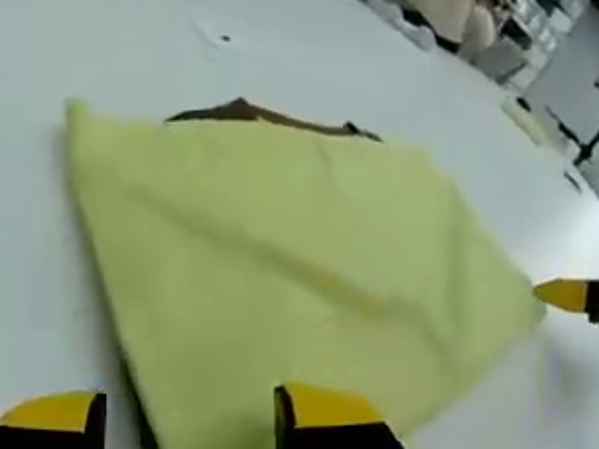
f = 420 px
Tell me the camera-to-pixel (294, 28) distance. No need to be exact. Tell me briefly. It's about 517 mm away.
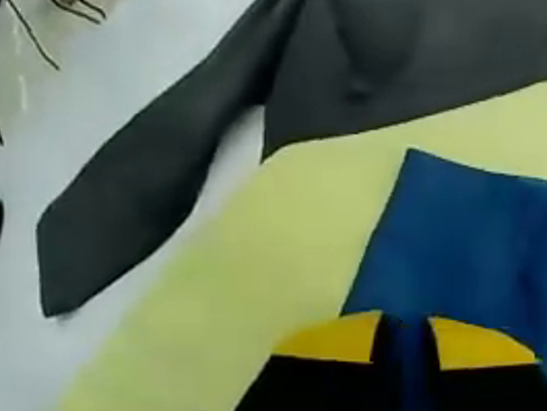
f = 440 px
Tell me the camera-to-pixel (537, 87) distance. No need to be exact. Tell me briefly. It's about 141 mm away.
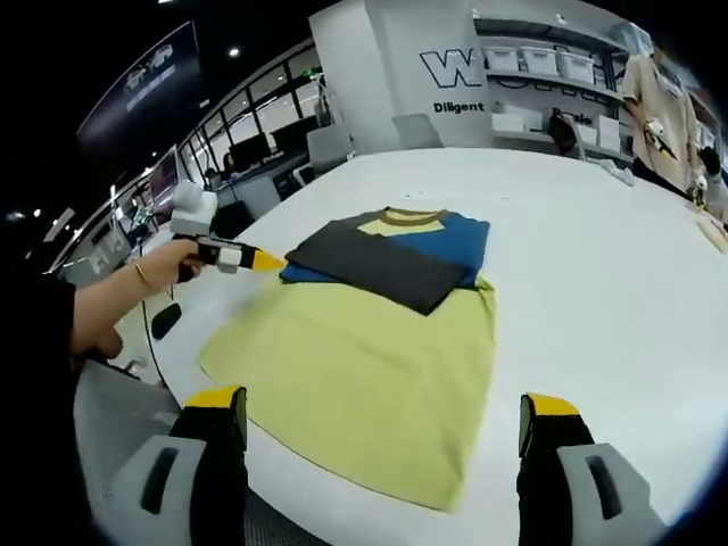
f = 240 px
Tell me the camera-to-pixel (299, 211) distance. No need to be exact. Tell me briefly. It's about 641 mm away.
